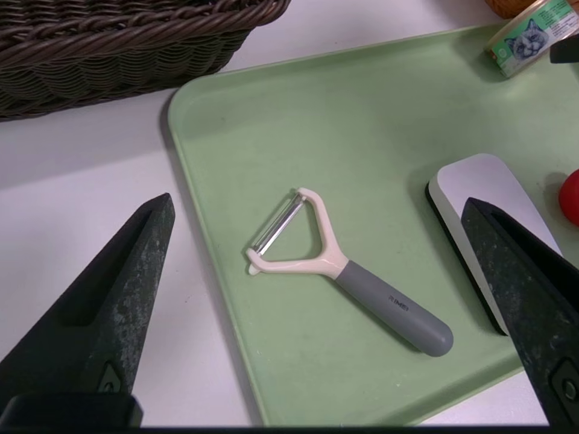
Q1. At what distance from the camera does the peeler located at (347,278) appear?
[a] 0.252 metres
[b] 0.548 metres
A1. a

Q2. Let me know the depth of the surface at (289,392).
[a] 0.237 metres
[b] 0.798 metres
[c] 0.435 metres
[d] 0.129 metres
A2. a

Q3. How far is the surface at (433,275) located from the peeler located at (347,278)?
[a] 0.131 metres
[b] 0.071 metres
[c] 0.039 metres
A3. b

Q4. Estimate the distance from the camera to the surface at (275,99).
[a] 0.582 metres
[b] 0.302 metres
A4. b

Q5. What's the depth of the surface at (433,275) in this frame?
[a] 0.192 metres
[b] 0.279 metres
[c] 0.404 metres
A5. b

Q6. 0.7 metres: is the surface at (462,96) farther than that from the camera?
[a] No
[b] Yes
A6. a

Q7. Say how far the surface at (289,392) is from the surface at (275,99).
[a] 0.210 metres
[b] 0.388 metres
A7. a

